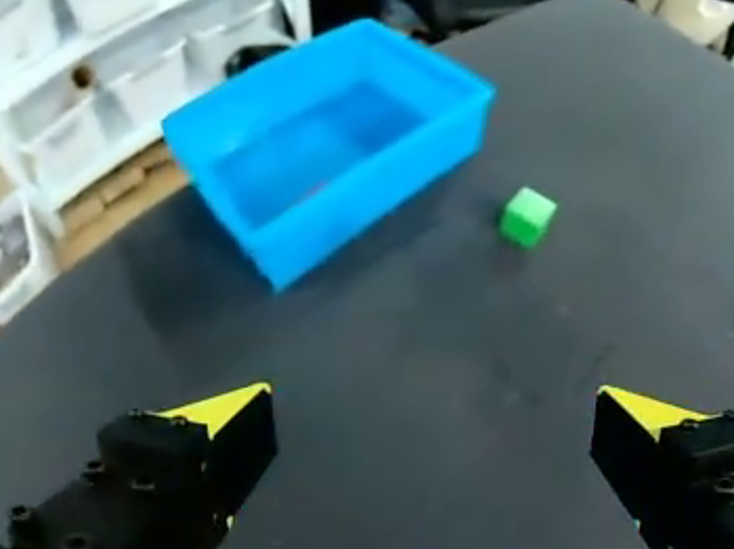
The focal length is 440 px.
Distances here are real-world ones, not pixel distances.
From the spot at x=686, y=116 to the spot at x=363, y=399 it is 19.2 in.
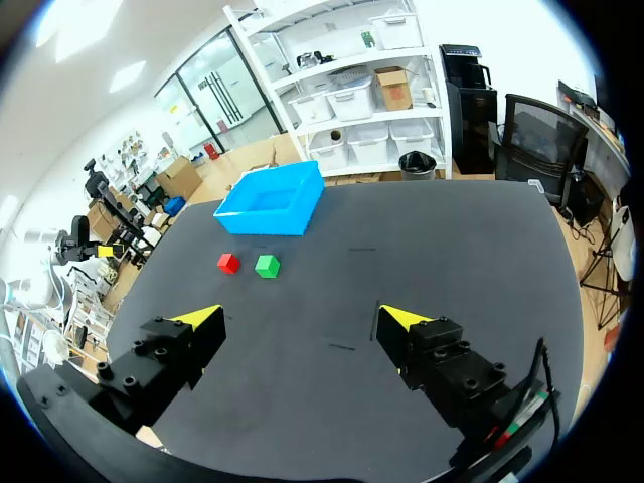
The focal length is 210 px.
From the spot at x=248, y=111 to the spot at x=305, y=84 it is 84.9 in.
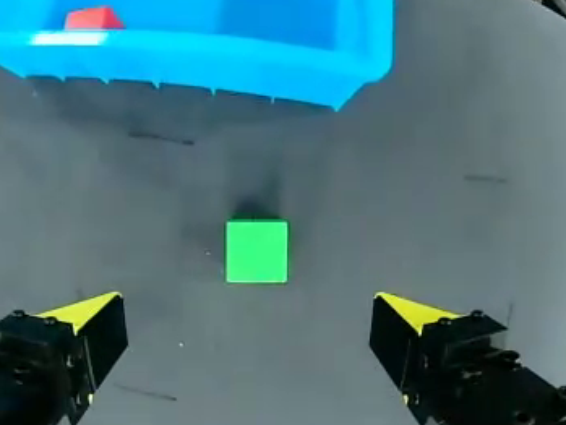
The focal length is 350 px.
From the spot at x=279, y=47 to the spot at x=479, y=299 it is 7.9 in.
